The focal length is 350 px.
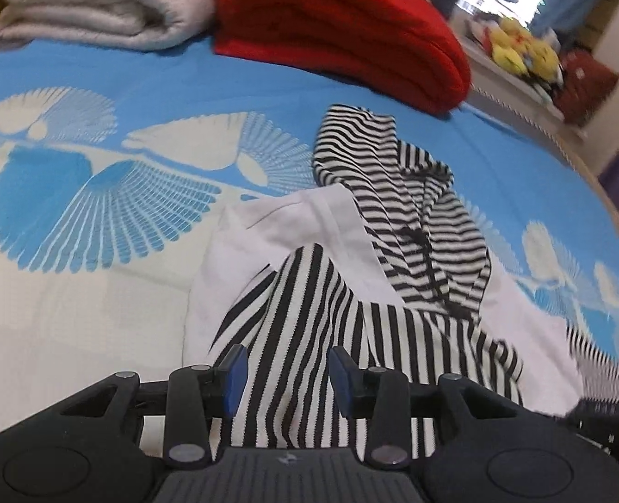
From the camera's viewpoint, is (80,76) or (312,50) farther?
(312,50)

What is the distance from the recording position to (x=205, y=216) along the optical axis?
31.7 cm

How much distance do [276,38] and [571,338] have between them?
721 mm

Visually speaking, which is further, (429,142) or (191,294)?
(429,142)

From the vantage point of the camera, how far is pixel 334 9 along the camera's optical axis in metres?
0.515

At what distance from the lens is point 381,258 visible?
0.339m

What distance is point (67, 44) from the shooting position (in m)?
0.474

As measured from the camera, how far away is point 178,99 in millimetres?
433

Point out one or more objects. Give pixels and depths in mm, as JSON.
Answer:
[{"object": "small white hoodie", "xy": [294, 219], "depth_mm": 321}, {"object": "folded red blanket", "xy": [336, 26], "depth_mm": 548}, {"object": "black-and-white striped hood", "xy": [410, 183], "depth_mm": 455}]

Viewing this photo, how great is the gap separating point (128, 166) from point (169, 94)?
180 millimetres

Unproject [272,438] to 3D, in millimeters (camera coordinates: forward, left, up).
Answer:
(191, 22, -116)

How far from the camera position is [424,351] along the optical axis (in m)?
0.263

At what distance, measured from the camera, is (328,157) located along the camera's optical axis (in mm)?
419

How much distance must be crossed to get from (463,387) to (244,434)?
14.9 centimetres

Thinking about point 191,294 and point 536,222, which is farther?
point 536,222

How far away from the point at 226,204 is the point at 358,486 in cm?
31.3

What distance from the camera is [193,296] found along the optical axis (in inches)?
10.30

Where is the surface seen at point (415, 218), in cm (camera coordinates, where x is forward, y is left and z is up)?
(39.7, -12.6, 4.0)
